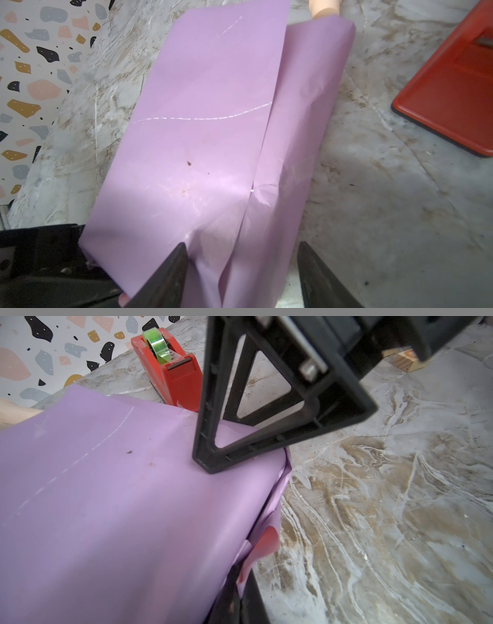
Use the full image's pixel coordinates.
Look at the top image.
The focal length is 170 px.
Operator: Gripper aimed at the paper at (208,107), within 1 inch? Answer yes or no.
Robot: No.
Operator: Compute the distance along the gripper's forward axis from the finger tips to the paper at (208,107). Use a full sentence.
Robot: The along-axis distance from the fingertips to the paper at (208,107) works out to 0.049 metres.
